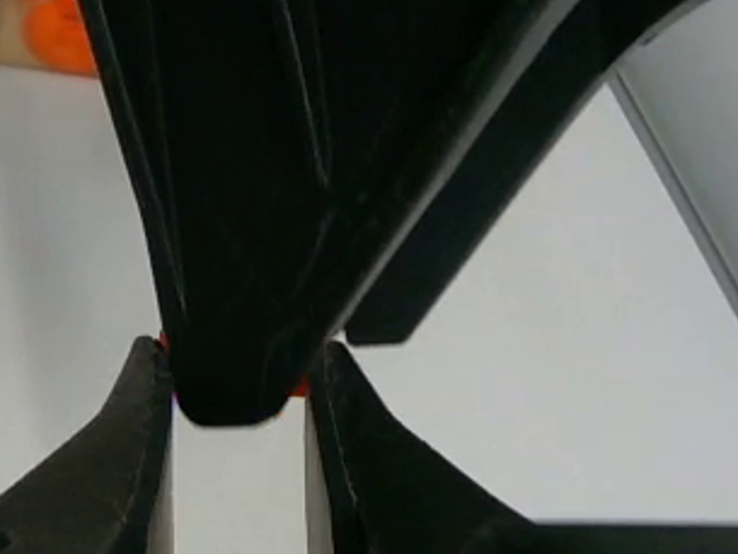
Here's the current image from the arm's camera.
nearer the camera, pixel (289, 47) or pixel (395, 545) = pixel (395, 545)
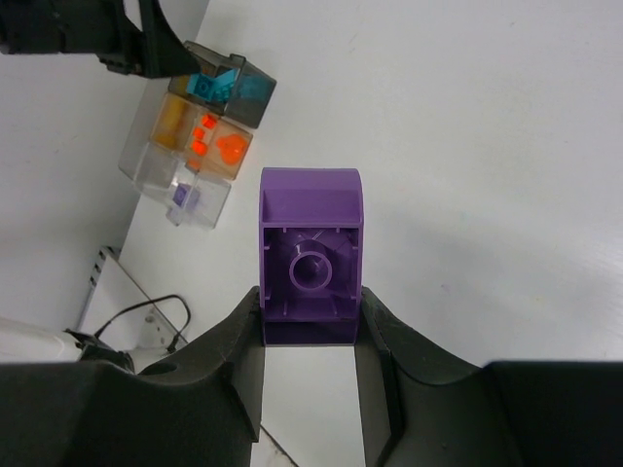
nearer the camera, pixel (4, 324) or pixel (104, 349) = pixel (4, 324)
